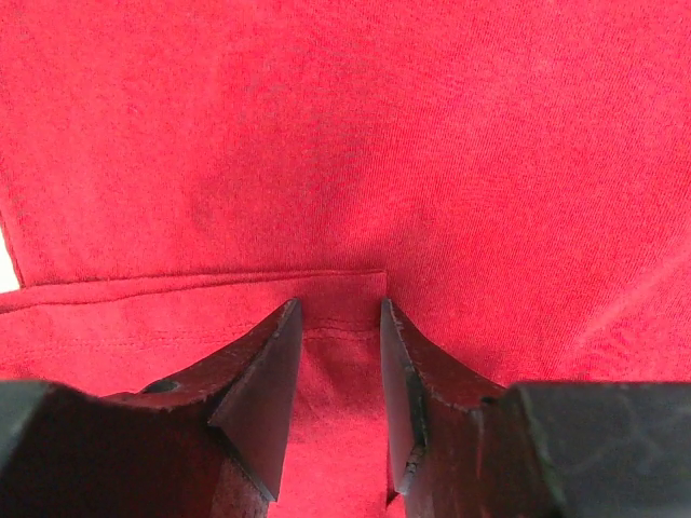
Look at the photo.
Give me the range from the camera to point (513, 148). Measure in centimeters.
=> 11.6 cm.
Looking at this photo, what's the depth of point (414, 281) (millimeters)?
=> 139 mm.
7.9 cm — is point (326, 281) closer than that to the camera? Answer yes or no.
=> No.
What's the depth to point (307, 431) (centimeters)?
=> 16.8 cm.
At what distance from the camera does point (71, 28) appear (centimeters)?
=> 12.4 cm.
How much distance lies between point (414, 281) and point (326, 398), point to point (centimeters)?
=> 5.9 cm.
